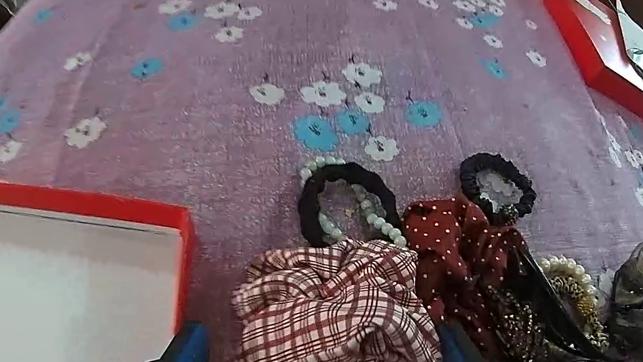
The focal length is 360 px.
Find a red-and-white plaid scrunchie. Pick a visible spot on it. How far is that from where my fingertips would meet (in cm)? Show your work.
Where the fingertips would meet: pixel (322, 323), depth ≈ 13.1 cm
Red-and-white plaid scrunchie: pixel (320, 313), depth ≈ 11.0 cm
Forward = object depth − fingertip depth = 11.0 − 13.1 = -2.1 cm
Right of the fingertips ≈ -0.1 cm
Down from the fingertips ≈ -0.9 cm
Total distance = √(forward² + right² + down²) = √((-2.1)² + (-0.1)² + (-0.9)²) = 2.3 cm
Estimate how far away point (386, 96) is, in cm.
23.1
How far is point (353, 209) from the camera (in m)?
0.194
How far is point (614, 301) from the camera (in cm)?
19.6
